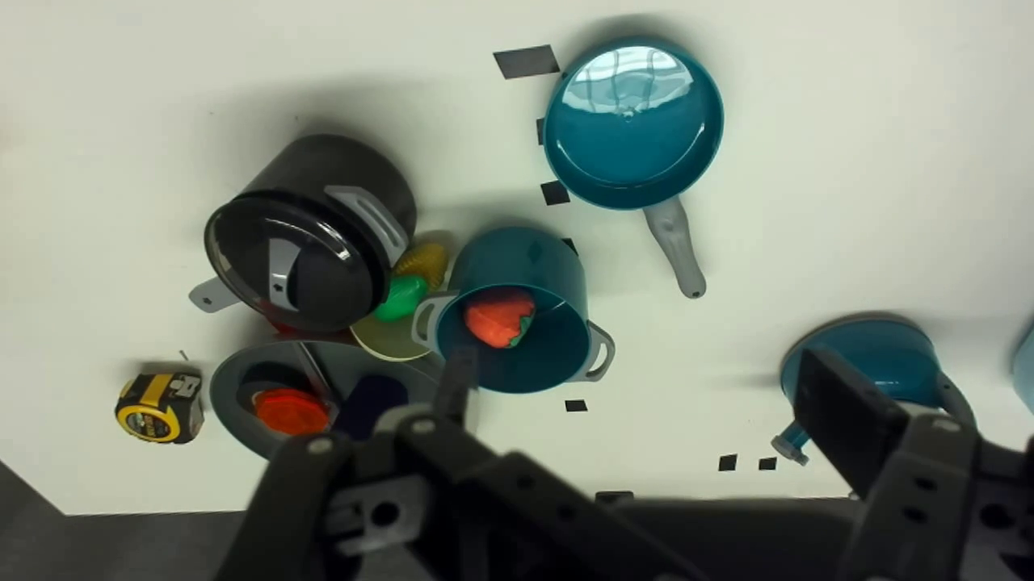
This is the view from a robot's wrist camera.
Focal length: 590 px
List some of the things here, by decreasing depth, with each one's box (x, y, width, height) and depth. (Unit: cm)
yellow tape measure: [115, 373, 89, 71]; 56.1 cm
orange toy food: [254, 388, 75, 48]; 55.8 cm
gray bowl: [209, 339, 233, 119]; 55.3 cm
teal pot: [771, 314, 204, 151]; 48.8 cm
teal pot: [412, 228, 204, 166]; 47.3 cm
orange toy food: [464, 287, 71, 62]; 46.2 cm
yellow bowl: [351, 315, 78, 47]; 46.1 cm
green toy vegetable: [373, 275, 55, 47]; 45.2 cm
teal frying pan: [543, 38, 181, 261]; 39.8 cm
clear pot lid: [205, 194, 183, 138]; 37.2 cm
black pot: [205, 135, 211, 197]; 35.9 cm

